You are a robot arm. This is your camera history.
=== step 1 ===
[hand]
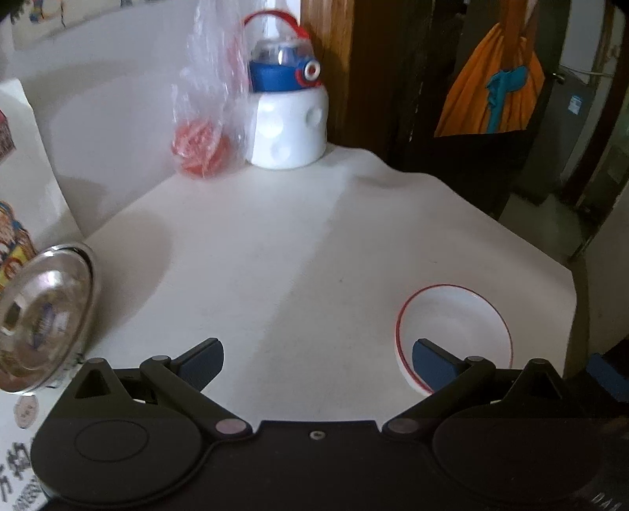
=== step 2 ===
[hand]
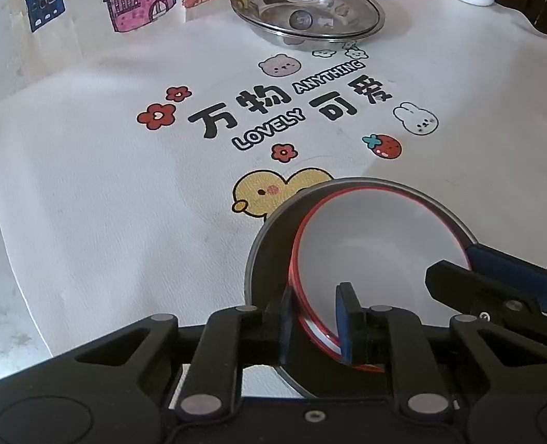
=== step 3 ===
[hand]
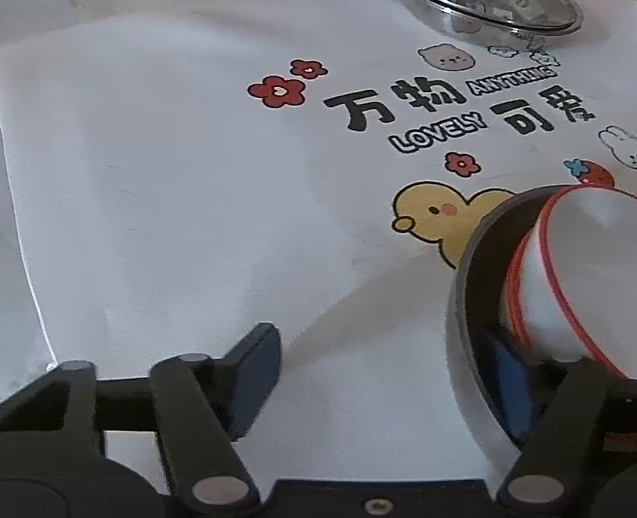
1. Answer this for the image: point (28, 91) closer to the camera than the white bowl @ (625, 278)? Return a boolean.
false
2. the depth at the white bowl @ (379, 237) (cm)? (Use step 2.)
18.2
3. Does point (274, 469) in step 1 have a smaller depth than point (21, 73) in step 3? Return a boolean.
true
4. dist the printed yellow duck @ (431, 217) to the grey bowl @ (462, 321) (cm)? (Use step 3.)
11.2
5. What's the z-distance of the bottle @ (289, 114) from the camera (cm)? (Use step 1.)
28.3
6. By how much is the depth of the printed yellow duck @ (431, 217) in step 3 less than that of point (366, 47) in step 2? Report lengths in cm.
13.6
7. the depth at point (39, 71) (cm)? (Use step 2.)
30.5
